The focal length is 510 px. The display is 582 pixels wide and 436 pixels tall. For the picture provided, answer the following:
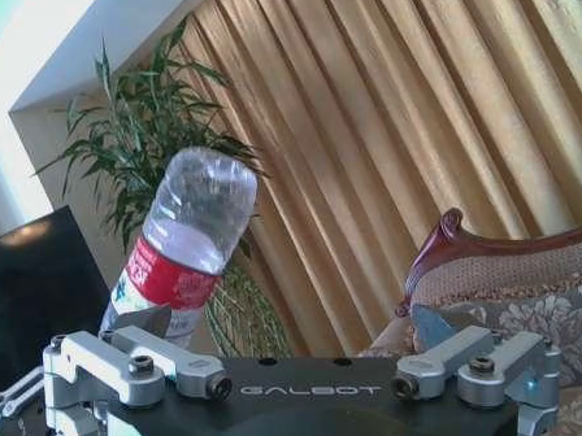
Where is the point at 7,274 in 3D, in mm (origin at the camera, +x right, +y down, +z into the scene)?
(-1302, 260, 2277)

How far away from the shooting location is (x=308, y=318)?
9.488 feet

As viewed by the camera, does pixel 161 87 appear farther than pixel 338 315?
No

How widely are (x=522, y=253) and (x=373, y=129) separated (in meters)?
0.983

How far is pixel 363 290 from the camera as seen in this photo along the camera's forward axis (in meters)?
2.654

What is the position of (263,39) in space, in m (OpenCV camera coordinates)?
(-0.143, -0.913, 2.553)

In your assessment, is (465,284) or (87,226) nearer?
(465,284)

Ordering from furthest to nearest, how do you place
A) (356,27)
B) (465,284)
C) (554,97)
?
(356,27) > (554,97) > (465,284)

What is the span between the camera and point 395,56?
87.58 inches

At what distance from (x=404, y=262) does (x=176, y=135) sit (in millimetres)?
1244

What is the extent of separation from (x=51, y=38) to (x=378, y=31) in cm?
147.8

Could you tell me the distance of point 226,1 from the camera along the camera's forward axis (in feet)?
8.550

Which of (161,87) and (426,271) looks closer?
(426,271)

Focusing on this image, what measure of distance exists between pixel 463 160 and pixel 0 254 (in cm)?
211.4

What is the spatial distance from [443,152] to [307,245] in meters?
0.903

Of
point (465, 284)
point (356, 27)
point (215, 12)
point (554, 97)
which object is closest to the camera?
point (465, 284)

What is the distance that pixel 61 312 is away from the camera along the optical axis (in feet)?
7.616

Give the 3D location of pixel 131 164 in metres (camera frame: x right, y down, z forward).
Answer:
(-0.676, -0.230, 2.124)

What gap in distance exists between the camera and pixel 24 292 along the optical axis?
90.00 inches

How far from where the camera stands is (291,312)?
115.85 inches

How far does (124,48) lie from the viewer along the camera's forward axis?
2.628 m

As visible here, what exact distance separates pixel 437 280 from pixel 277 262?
1.286 m

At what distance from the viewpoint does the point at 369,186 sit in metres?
2.492
